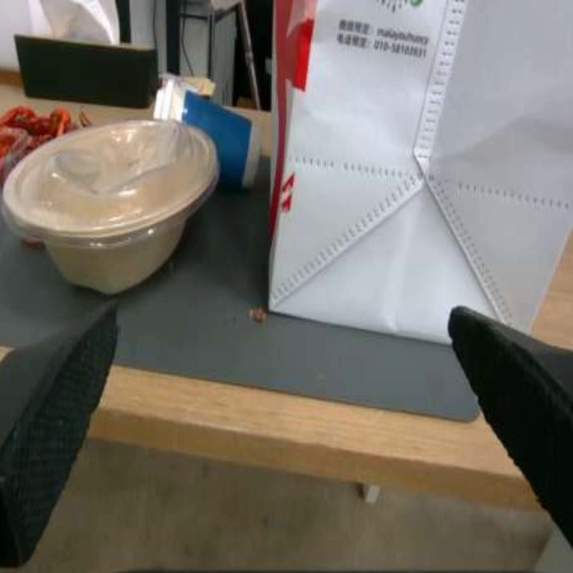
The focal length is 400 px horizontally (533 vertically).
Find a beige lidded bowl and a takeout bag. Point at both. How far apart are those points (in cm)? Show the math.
Beige lidded bowl: pixel (111, 193), depth ≈ 29.7 cm
Takeout bag: pixel (428, 164), depth ≈ 28.4 cm
Difference in the image plane ≈ 23.1 cm
Depth difference = 29.7 - 28.4 = 1.3 cm
Distance = √(difference in the image plane² + depth difference²) = √(23.1² + 1.3²) = 23.1 cm
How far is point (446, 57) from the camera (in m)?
0.259
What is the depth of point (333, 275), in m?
0.323
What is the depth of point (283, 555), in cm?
101.0
